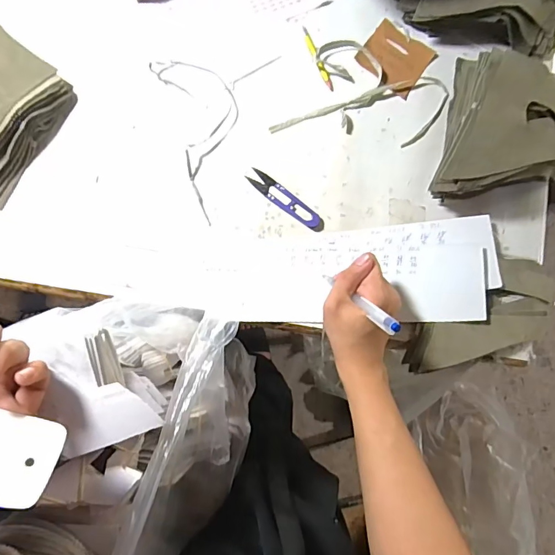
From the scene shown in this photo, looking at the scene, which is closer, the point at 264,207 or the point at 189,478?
the point at 189,478

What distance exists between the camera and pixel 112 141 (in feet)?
1.651

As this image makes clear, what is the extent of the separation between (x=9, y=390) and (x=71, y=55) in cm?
40.0

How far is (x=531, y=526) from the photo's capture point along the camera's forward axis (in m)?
1.196

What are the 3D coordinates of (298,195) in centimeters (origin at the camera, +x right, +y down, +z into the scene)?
(2.6, -9.9, 51.7)

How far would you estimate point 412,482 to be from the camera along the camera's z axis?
0.380 metres

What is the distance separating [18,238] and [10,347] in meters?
0.258

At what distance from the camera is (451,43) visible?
22.04 inches

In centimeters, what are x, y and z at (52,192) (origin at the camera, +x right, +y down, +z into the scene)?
(-25.9, -9.7, 49.2)

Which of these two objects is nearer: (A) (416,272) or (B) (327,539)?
(B) (327,539)

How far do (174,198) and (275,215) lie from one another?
119 millimetres

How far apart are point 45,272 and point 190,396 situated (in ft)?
0.851

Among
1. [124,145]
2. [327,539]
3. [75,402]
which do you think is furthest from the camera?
[124,145]

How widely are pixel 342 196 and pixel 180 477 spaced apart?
360mm

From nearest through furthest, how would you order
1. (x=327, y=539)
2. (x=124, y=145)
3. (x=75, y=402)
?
(x=75, y=402) < (x=327, y=539) < (x=124, y=145)

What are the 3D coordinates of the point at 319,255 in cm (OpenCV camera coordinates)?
(4.9, -2.6, 50.8)

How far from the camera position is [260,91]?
1.737ft

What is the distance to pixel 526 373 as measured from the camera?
1370 millimetres

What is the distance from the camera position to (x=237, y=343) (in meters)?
0.645

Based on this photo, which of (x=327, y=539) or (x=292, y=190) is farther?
(x=292, y=190)

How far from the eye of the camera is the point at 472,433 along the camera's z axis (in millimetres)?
1268

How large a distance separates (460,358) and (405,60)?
0.380 m

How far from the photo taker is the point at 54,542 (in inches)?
14.23
